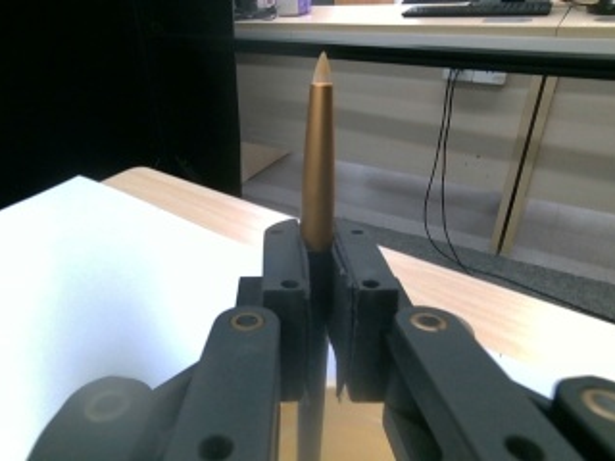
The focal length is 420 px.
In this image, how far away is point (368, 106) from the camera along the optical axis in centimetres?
147.8

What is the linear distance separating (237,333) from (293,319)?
0.050 feet

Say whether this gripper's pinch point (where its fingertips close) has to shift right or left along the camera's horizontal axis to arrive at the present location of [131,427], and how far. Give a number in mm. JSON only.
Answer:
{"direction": "left", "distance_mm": 22}

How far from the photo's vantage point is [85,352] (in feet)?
1.061

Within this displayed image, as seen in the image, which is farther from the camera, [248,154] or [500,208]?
[248,154]

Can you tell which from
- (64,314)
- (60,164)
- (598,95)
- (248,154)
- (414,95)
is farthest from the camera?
(248,154)

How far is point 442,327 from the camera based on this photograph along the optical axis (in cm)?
7.0

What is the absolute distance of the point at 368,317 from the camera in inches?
3.07

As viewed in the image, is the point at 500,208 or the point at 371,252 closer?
the point at 371,252

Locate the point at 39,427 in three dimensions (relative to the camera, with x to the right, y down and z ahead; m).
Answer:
(-0.182, 0.134, 0.269)

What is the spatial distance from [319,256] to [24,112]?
1.048 meters

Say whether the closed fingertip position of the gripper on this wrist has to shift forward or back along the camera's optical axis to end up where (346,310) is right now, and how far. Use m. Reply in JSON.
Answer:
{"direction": "back", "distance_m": 0.032}

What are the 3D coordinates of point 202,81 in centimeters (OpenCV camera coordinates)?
(-32.3, -45.9, 126.1)

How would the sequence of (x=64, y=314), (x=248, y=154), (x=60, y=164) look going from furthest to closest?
1. (x=248, y=154)
2. (x=60, y=164)
3. (x=64, y=314)

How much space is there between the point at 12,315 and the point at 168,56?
1.036m

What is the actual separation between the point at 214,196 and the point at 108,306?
0.252 metres

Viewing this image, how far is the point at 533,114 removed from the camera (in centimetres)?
124.2

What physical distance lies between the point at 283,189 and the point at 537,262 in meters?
1.082

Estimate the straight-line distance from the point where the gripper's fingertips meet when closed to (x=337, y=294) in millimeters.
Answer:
25

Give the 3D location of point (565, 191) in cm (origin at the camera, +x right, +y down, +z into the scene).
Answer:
(76.9, -11.8, 129.6)

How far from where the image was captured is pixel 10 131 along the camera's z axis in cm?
86.8

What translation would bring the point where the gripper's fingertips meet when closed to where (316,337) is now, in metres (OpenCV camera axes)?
(0.001, 0.019, -0.015)

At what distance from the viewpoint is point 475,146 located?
136.0 centimetres

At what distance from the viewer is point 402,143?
147.2 cm

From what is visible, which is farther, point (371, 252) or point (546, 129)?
point (546, 129)

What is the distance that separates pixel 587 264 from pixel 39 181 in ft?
5.453

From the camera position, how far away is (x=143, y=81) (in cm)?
114.6
